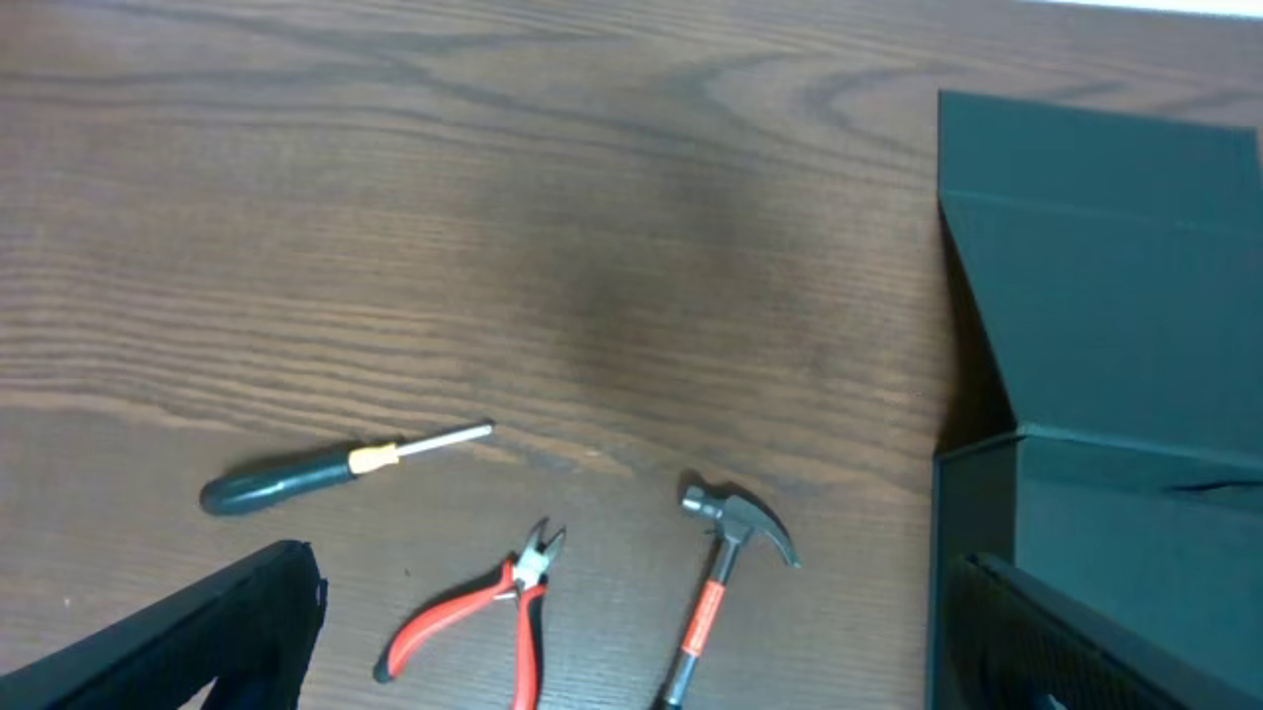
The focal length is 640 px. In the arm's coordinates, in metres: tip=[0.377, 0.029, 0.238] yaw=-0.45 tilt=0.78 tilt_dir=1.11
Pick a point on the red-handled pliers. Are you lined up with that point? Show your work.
Red-handled pliers: at (520, 582)
Spot straight below the gripper: (629, 572)
Offset right in the picture ≈ -0.054 m
Offset up in the picture ≈ -0.005 m
Picture right, in the arm's axes = (cos(yaw), sin(yaw)) = (cos(-0.45), sin(-0.45)) = (0.900, -0.435)
Picture up, in the arm's axes = (-sin(yaw), cos(yaw)) = (0.435, 0.900)
Move = offset right × picture right + offset up × picture up = -0.054 × (0.900, -0.435) + (-0.005) × (0.435, 0.900) = (-0.051, 0.019) m
Goal = tip + move = (0.377, 0.029) + (-0.051, 0.019) = (0.326, 0.048) m
Distance to move = √((-0.051)² + 0.019²) = 0.054 m
Lined up (within 0.02 m)? 0.054 ≥ 0.02, so no
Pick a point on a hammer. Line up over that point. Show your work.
Hammer: at (739, 519)
Spot straight below the gripper: (629, 572)
Offset right in the picture ≈ 0.056 m
Offset up in the picture ≈ 0.027 m
Picture right, in the arm's axes = (cos(yaw), sin(yaw)) = (cos(-0.45), sin(-0.45)) = (0.900, -0.435)
Picture up, in the arm's axes = (-sin(yaw), cos(yaw)) = (0.435, 0.900)
Move = offset right × picture right + offset up × picture up = 0.056 × (0.900, -0.435) + 0.027 × (0.435, 0.900) = (0.062, 0.000) m
Goal = tip + move = (0.377, 0.029) + (0.062, 0.000) = (0.439, 0.029) m
Distance to move = √(0.062² + 0.000²) = 0.062 m
Lined up before the move (within 0.02 m)? 0.062 ≥ 0.02, so no
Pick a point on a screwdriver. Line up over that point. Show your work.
Screwdriver: at (243, 494)
Spot straight below the gripper: (629, 572)
Offset right in the picture ≈ -0.195 m
Offset up in the picture ≈ 0.036 m
Picture right, in the arm's axes = (cos(yaw), sin(yaw)) = (cos(-0.45), sin(-0.45)) = (0.900, -0.435)
Picture up, in the arm's axes = (-sin(yaw), cos(yaw)) = (0.435, 0.900)
Move = offset right × picture right + offset up × picture up = -0.195 × (0.900, -0.435) + 0.036 × (0.435, 0.900) = (-0.160, 0.117) m
Goal = tip + move = (0.377, 0.029) + (-0.160, 0.117) = (0.217, 0.146) m
Distance to move = √((-0.160)² + 0.117²) = 0.198 m
Lined up before the move (within 0.02 m)? 0.198 ≥ 0.02, so no
